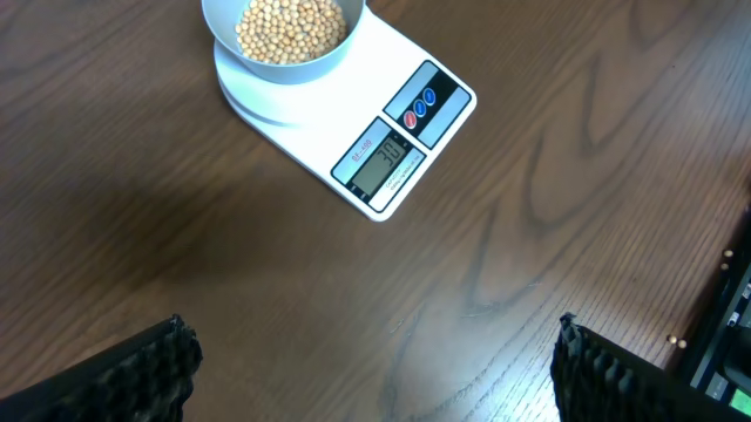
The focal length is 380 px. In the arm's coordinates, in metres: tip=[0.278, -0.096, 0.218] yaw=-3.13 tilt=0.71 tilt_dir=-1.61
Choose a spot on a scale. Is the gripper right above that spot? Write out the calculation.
Scale: at (364, 123)
Where the gripper would land: (363, 320)
Error right in the image ≈ -0.003 m
Error up in the image ≈ 0.164 m
Image right, in the arm's axes = (cos(yaw), sin(yaw)) = (cos(-3.13), sin(-3.13)) = (-1.000, -0.012)
Image up, in the arm's axes = (-sin(yaw), cos(yaw)) = (0.012, -1.000)
Move = error right · image right + error up · image up = -0.003 · (-1.000, -0.012) + 0.164 · (0.012, -1.000) = (0.005, -0.164) m
New position = tip + move = (0.278, -0.096) + (0.005, -0.164) = (0.283, -0.260) m
Distance to move = √(0.005² + (-0.164)²) = 0.164 m
Lined up (within 0.02 m)? 0.164 ≥ 0.02, so no
